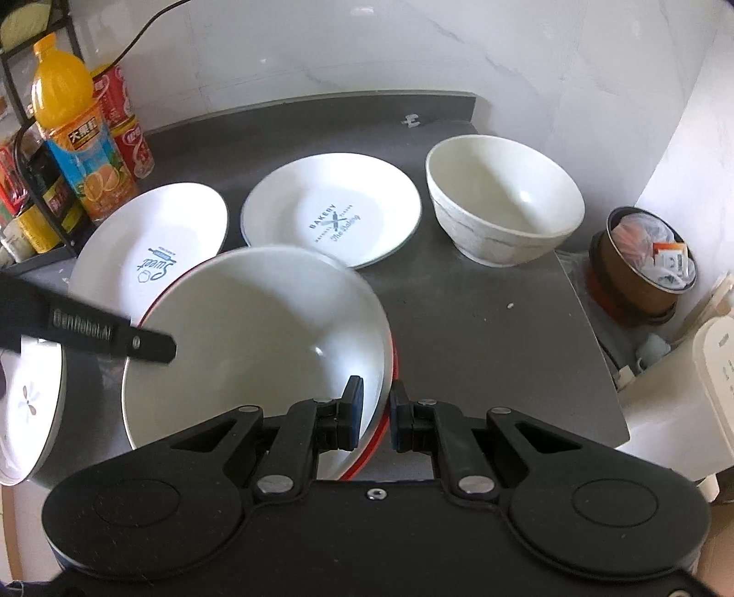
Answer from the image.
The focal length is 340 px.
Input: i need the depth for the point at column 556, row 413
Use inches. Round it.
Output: 10 in
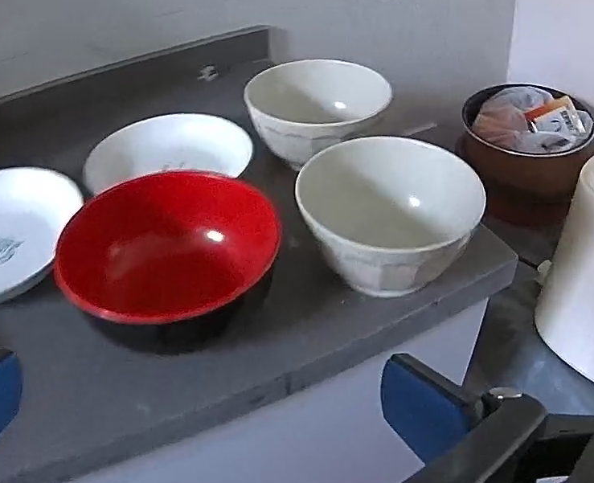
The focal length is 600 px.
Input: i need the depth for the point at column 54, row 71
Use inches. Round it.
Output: 29 in
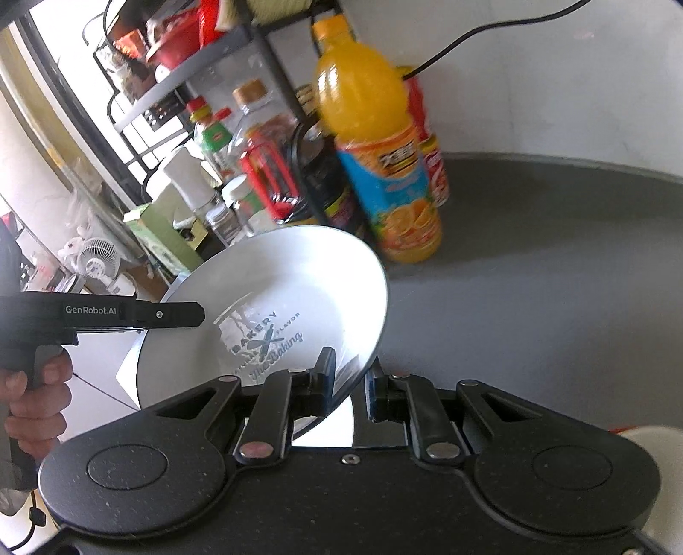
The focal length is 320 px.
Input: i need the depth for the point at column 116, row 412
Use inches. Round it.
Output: 47 in
